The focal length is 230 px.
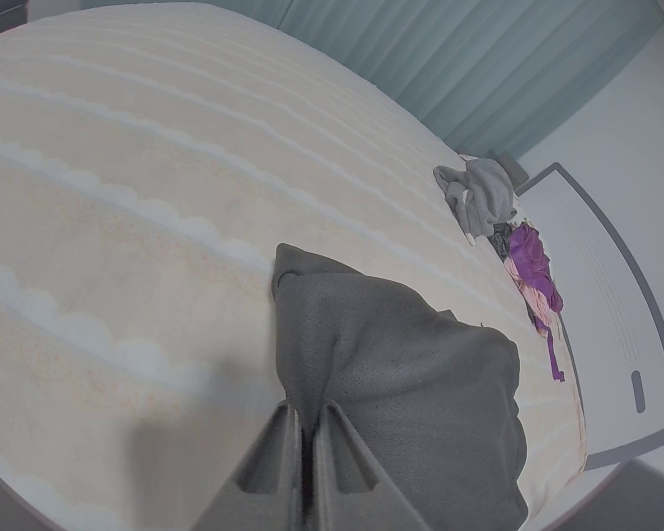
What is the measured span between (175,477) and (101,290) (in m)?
0.090

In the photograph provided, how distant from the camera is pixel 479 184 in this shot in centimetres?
42.8

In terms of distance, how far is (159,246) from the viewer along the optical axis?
10.6cm

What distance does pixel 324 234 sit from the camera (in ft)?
0.600

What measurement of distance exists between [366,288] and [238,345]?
0.084m

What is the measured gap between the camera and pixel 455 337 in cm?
19.5

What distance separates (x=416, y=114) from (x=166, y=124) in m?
1.559

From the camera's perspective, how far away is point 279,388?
0.106m

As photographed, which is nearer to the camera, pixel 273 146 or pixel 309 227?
pixel 309 227

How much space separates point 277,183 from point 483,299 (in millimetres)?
324

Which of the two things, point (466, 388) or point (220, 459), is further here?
point (466, 388)

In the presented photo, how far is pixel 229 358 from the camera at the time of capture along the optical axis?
100 millimetres

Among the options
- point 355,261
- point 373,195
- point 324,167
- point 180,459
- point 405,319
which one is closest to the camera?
point 180,459

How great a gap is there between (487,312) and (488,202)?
222mm

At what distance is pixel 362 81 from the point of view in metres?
0.823

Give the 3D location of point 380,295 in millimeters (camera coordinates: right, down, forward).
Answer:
(32, 20, 154)

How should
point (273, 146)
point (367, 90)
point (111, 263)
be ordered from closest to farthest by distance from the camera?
point (111, 263) → point (273, 146) → point (367, 90)

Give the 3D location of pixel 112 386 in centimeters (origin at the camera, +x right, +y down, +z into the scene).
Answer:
(-8.9, 4.8, 6.3)

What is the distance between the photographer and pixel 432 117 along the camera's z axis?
130.2cm

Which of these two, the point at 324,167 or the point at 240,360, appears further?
the point at 324,167

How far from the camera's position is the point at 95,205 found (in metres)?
0.092

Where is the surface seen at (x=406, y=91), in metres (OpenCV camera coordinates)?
(0.457, -1.025, 1.196)

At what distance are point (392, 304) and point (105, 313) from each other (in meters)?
0.166
